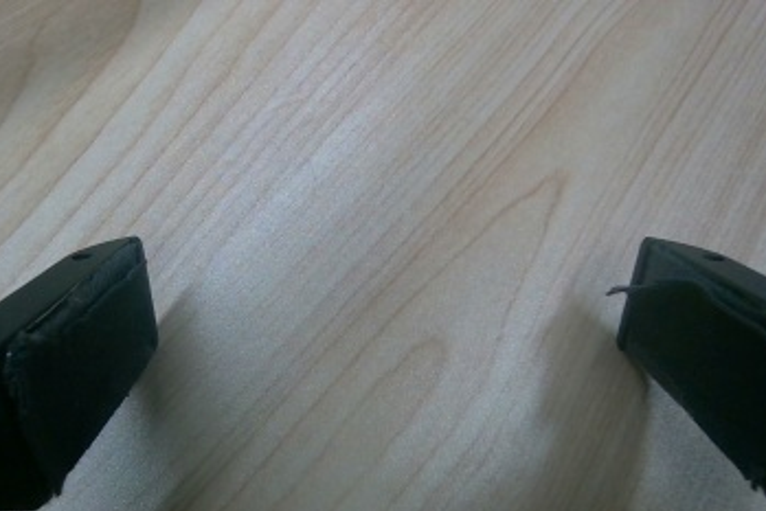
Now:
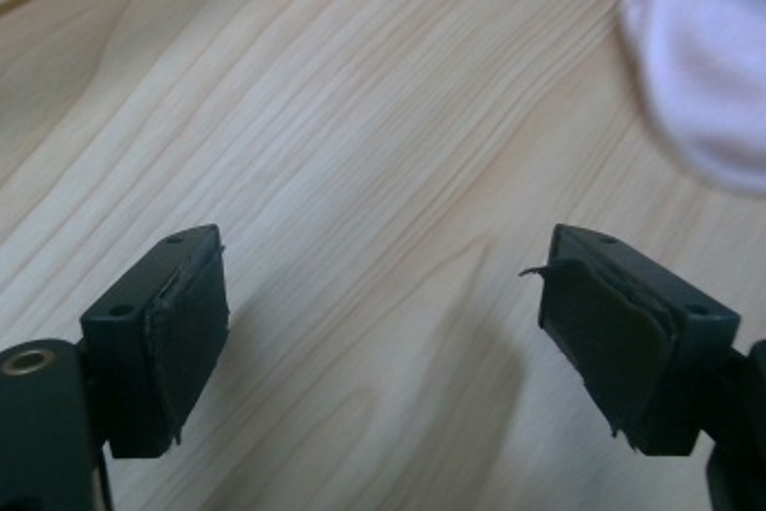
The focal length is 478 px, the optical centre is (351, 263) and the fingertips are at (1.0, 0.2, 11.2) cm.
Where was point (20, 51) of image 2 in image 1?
[58, 7]
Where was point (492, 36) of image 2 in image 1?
out of view
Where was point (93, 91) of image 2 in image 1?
[131, 43]
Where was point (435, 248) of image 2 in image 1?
[501, 191]
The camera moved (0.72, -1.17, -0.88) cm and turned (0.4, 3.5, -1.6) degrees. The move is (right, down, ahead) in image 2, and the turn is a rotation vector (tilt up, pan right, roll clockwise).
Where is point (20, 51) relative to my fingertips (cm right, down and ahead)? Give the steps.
In image 1: (58, 7)
Lens distortion: small
Without the rotation = (58, 7) rotated by (-0.4, -3.5, 1.6) degrees = (25, -8)
Disparity in y = -8 - 51 = -59 px
Pixels from centre = -8 - 263 = -271 px
Depth = (focal length · move down - pixels from centre · move ahead) / disparity = (478 · (-1.17) - (-271) · (-0.88)) / (-59) = (-559.26 - 238.48) / (-59) = -797.74 / (-59) = 13.5 cm
Right of the camera ≈ -9.5 cm
Down from the camera ≈ -6.1 cm
From the fingertips = (right, down, depth) - fingertips = (-9.5, -6.1, 13.5) - (1.0, 0.2, 11.2) = (-10.5, -6.3, 2.3) cm
Would the fingertips close on that exact spot? no
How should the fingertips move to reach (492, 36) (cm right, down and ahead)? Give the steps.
In image 1: out of view, so can't triangulate
Estimated depth ≈ 15.1 cm
Right of the camera = (x - centre x) · depth / focal length = (492 - 351) · 15.1 / 478 = 4.5 cm
Down from the camera = (y - centre y) · depth / focal length = (36 - 263) · 15.1 / 478 = -7.2 cm
From the fingertips = (right, down, depth) - fingertips = (4.5, -7.2, 15.1) - (1.0, 0.2, 11.2) = (3.5, -7.4, 3.9) cm
Would the fingertips close on that exact spot? no
